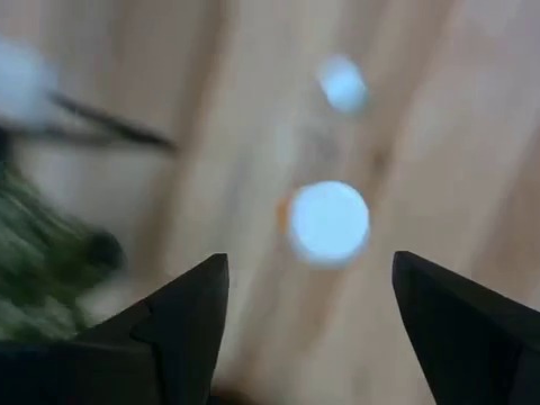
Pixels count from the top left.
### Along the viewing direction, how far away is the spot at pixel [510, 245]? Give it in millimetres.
282 mm.

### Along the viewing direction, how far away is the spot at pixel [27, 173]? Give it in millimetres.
431 mm.

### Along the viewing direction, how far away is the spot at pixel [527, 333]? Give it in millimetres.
59 mm.

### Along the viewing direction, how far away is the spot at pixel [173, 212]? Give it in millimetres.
373 mm.

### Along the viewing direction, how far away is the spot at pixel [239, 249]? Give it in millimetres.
355 mm.

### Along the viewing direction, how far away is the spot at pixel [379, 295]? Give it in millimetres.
317 mm.

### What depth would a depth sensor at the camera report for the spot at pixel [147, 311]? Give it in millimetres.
70 mm.

